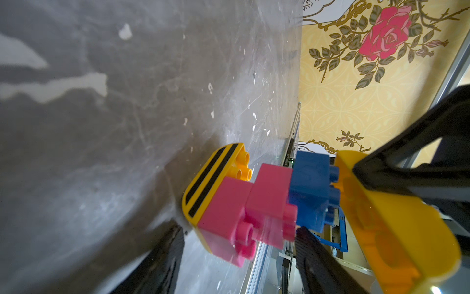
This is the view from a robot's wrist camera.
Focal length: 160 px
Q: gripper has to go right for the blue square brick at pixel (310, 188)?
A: yes
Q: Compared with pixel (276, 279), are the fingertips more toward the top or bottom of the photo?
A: top
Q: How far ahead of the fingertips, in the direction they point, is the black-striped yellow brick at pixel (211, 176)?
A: 2.0 centimeters
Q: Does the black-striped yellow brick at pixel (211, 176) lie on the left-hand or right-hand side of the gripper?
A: left
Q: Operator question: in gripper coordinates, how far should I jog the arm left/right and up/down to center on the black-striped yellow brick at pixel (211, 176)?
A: 1.5 centimeters left, then 2.4 centimeters up
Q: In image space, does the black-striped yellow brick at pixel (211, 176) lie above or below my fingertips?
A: above
